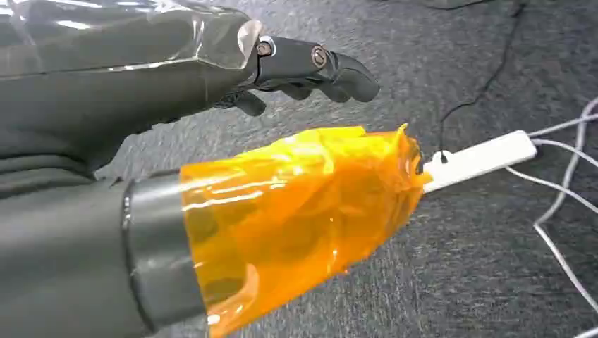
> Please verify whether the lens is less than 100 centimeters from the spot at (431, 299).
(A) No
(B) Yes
(B)
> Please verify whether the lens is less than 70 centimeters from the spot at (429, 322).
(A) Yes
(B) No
(A)
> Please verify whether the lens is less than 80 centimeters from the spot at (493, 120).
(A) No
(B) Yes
(B)
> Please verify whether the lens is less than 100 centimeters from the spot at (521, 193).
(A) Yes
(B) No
(A)
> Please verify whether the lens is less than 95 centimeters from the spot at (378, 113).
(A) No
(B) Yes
(B)
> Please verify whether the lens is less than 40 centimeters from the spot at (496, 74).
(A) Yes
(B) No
(B)
